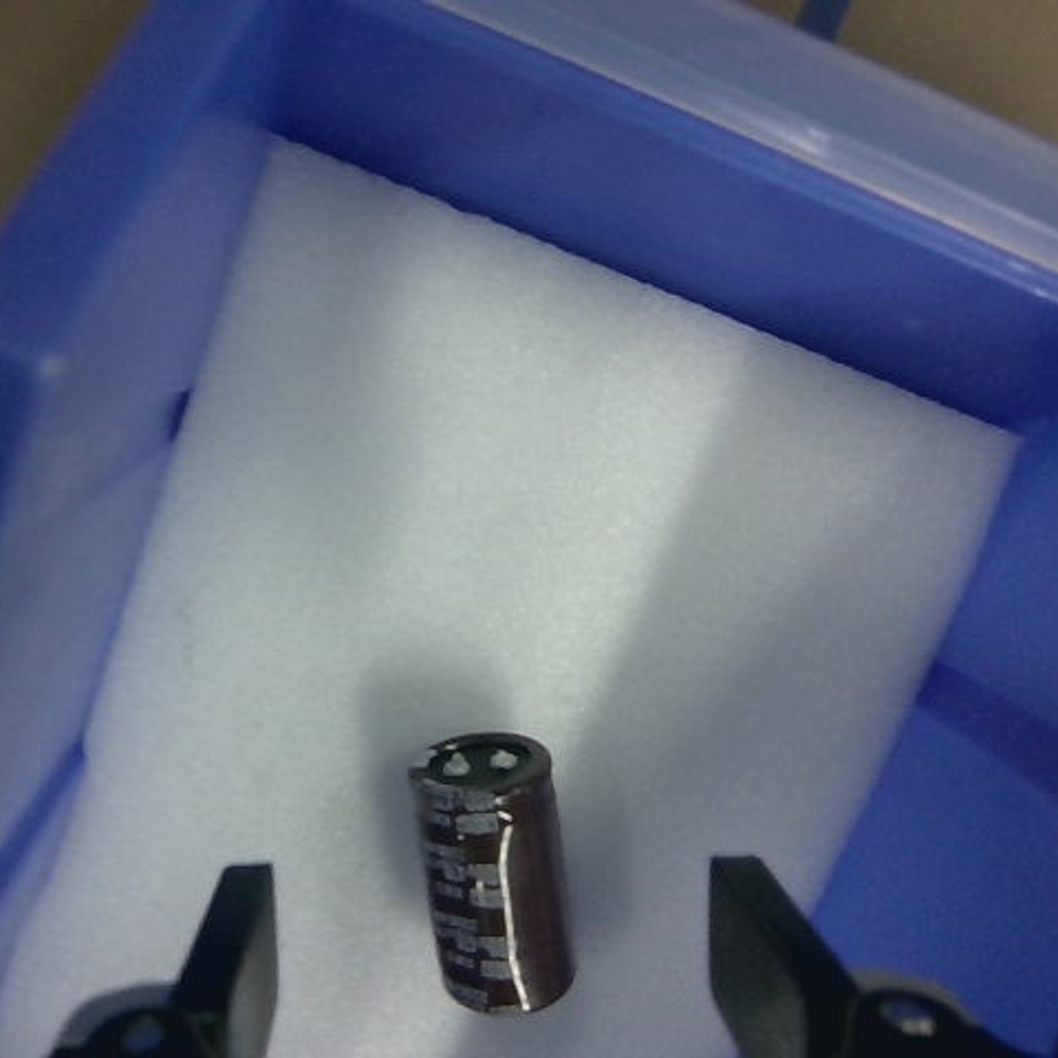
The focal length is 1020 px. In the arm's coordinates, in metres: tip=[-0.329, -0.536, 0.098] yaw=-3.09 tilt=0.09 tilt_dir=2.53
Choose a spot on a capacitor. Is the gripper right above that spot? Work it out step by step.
Capacitor: at (483, 787)
Where the gripper would land: (442, 734)
Error right in the image ~ 0.007 m
Error up in the image ~ -0.005 m
Image right, in the arm's axes = (cos(yaw), sin(yaw)) = (cos(-3.09), sin(-3.09)) = (-0.999, -0.052)
Image up, in the arm's axes = (-sin(yaw), cos(yaw)) = (0.052, -0.999)
Move = error right * image right + error up * image up = 0.007 * (-0.999, -0.052) + (-0.005) * (0.052, -0.999) = (-0.007, 0.005) m
New position = tip + move = (-0.329, -0.536) + (-0.007, 0.005) = (-0.336, -0.531) m
Distance to move = sqrt((-0.007)**2 + 0.005**2) = 0.009 m
Lined up (within 0.02 m)? 0.009 < 0.02, so yes
